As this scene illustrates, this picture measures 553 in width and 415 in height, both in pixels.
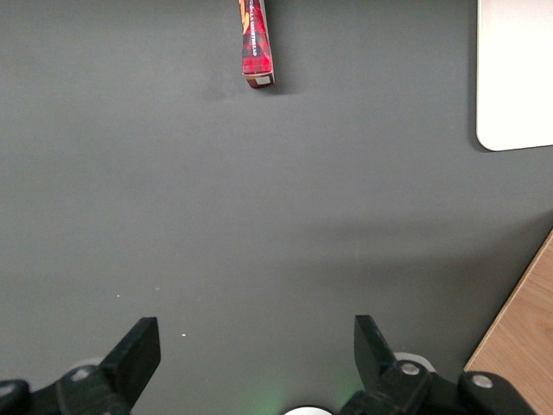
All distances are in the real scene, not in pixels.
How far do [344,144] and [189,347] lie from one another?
491mm

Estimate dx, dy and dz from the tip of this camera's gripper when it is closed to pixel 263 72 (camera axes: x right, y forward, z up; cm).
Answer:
(-0.9, 28.6, 24.0)

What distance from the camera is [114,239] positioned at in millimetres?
626

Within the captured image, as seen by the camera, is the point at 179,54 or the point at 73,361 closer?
the point at 179,54

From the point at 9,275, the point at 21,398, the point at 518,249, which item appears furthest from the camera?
the point at 9,275

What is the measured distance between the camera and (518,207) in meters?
0.567

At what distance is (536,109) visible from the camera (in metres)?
0.528

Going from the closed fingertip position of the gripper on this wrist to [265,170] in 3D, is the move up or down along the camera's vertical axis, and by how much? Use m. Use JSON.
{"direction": "up", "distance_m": 0.123}

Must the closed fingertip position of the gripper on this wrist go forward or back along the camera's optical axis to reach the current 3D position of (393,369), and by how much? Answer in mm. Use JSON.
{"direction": "back", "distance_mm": 59}

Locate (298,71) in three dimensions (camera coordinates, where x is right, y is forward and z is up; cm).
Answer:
(3.2, 53.9, 22.7)

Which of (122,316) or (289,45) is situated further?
(122,316)

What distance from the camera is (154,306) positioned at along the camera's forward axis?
0.653m

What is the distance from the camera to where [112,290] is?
2.134 feet

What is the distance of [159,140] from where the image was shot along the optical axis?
0.578 metres

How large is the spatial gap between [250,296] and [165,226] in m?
0.204

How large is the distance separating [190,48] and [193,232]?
0.310 m

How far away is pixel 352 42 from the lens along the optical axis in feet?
1.723

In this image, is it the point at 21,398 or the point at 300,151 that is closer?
the point at 21,398

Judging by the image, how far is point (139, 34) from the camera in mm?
542

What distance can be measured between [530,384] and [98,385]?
626 millimetres

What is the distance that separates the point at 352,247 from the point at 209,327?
31.7 centimetres

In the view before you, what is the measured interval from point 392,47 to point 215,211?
0.397 metres

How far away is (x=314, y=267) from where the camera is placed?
2.012 feet

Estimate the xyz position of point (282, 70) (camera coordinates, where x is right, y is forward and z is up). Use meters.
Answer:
(0.005, 0.541, 0.229)

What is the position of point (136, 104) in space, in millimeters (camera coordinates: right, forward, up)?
(-241, 567, 183)

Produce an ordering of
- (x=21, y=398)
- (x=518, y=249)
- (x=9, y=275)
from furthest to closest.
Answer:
1. (x=9, y=275)
2. (x=518, y=249)
3. (x=21, y=398)

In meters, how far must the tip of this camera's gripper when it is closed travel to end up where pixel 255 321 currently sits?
0.509
